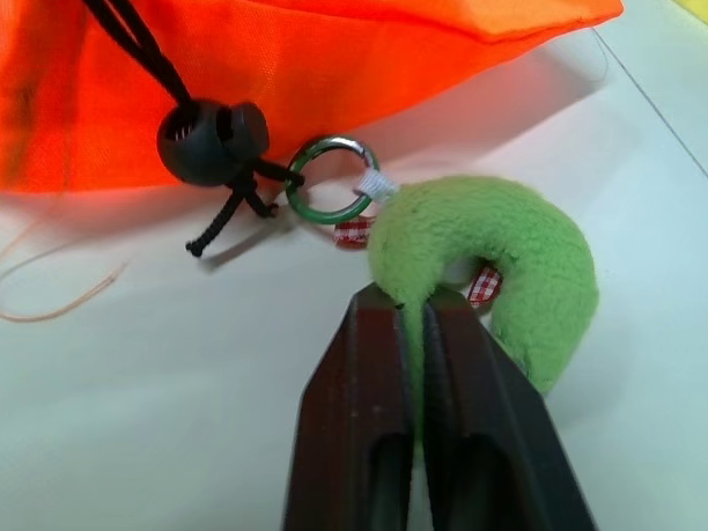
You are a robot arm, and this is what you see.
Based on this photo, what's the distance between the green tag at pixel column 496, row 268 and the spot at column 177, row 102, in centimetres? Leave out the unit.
8.0
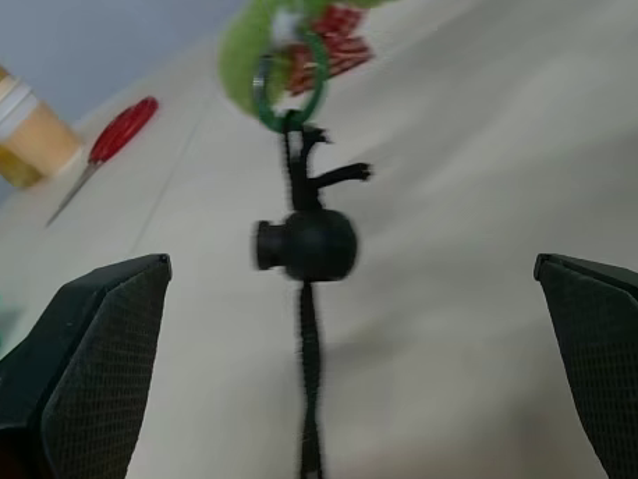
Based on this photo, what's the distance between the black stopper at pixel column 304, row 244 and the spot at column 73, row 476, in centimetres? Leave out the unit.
5.7
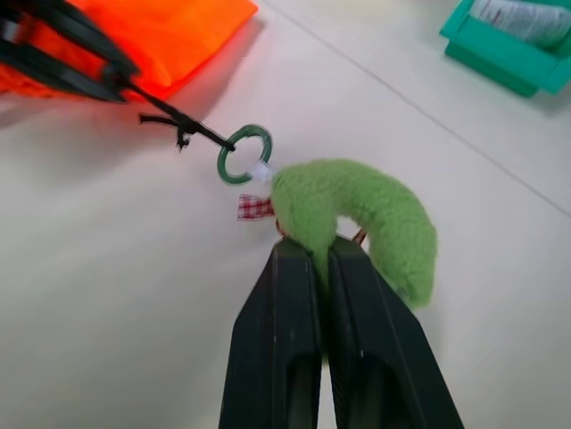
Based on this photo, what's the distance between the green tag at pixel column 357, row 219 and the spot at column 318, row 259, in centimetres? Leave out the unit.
2.3
